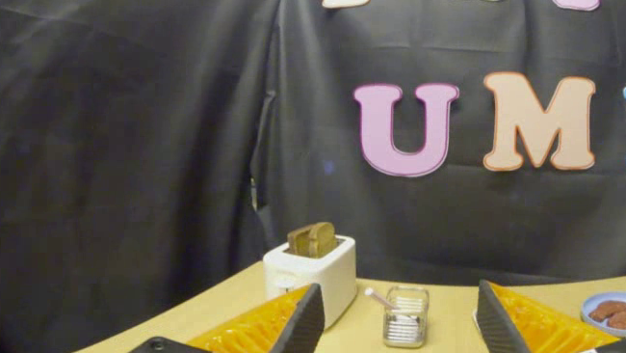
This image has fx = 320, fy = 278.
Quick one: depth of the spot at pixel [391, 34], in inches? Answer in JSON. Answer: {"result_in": 33.5}
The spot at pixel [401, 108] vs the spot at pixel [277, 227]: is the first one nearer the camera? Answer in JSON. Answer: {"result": true}
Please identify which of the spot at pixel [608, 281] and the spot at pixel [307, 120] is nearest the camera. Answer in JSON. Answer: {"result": "spot at pixel [608, 281]"}
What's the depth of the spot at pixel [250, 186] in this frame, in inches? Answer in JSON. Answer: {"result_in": 39.1}
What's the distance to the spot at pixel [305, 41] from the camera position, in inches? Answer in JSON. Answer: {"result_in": 37.6}
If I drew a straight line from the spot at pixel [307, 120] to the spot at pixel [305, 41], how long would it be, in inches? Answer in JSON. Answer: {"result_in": 11.9}
